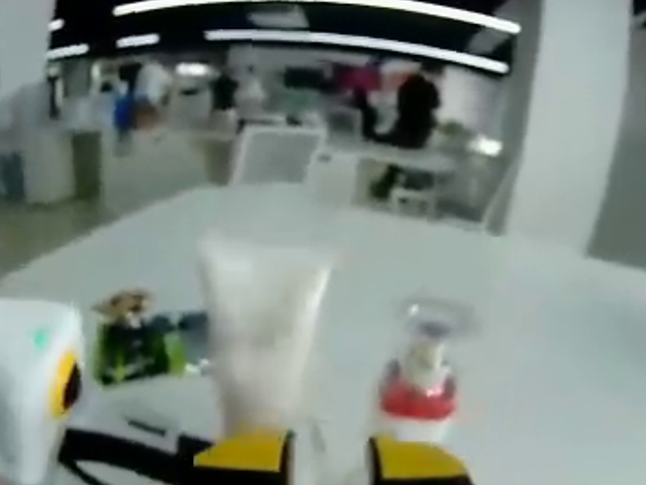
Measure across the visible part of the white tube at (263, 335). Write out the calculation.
Actual size ~ 5.4 cm
Edges: (208, 335), (316, 335)
Apparent size = 316 - 208 = 108 px
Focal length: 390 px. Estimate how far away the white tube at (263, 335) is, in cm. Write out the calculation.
Depth = focal length * actual size / apparent size = 390 * 5.4 / 108 = 19.5 cm
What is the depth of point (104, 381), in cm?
30.9
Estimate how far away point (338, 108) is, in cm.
392.7
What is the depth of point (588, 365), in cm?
42.5
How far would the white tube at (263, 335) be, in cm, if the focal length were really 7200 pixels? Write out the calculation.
Depth = focal length * actual size / apparent size = 7200 * 5.4 / 108 = 360.0 cm
